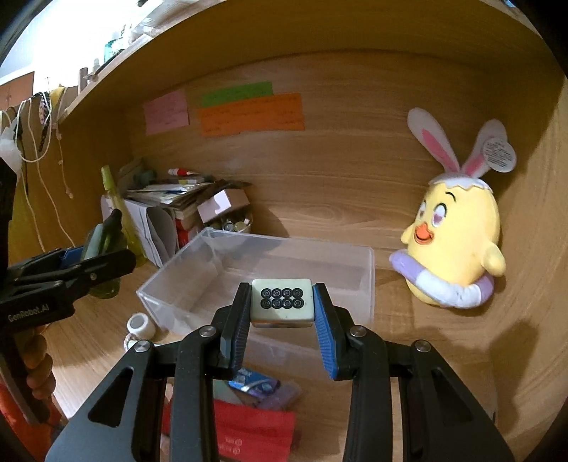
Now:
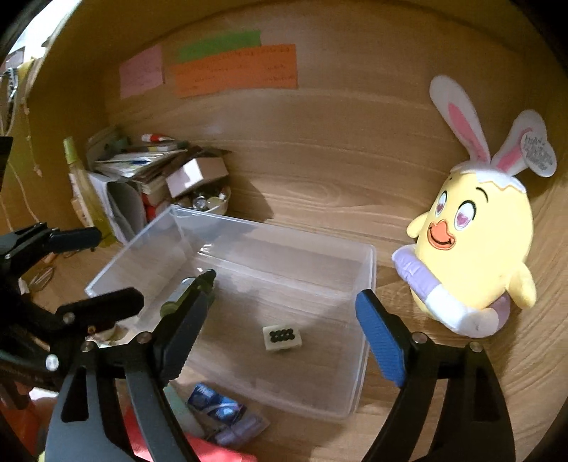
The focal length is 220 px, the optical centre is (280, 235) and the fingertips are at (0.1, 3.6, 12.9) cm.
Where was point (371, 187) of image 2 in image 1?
[368, 206]
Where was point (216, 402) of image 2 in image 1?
[255, 379]
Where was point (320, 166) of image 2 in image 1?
[325, 192]
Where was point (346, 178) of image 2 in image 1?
[347, 200]
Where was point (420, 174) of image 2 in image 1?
[407, 191]
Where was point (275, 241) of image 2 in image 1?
[292, 256]
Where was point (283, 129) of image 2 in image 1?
[294, 163]
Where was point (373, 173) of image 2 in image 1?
[369, 194]
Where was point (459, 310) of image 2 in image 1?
[443, 286]
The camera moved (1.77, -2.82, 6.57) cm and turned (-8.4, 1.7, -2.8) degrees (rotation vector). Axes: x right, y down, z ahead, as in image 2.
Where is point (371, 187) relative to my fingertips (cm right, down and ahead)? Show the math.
Same point in image 1: (368, 206)
Lens distortion: too large to triangulate
Estimated depth ≈ 28.6 cm
Right of the camera ≈ 12.9 cm
Down from the camera ≈ -6.8 cm
From the fingertips = (right, down, depth) − fingertips = (12.9, -6.8, 28.6) − (0.1, 3.6, 12.9) = (12.8, -10.4, 15.7) cm
Would closing now pinch that exact spot? no
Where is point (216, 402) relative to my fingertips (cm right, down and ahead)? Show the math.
Same point in image 1: (255, 379)
Lens distortion: too large to triangulate
Estimated depth ≈ 14.9 cm
Right of the camera ≈ -5.7 cm
Down from the camera ≈ 14.9 cm
From the fingertips = (right, down, depth) − fingertips = (-5.7, 14.9, 14.9) − (0.1, 3.6, 12.9) = (-5.8, 11.3, 2.0) cm
Would closing now pinch that exact spot? no
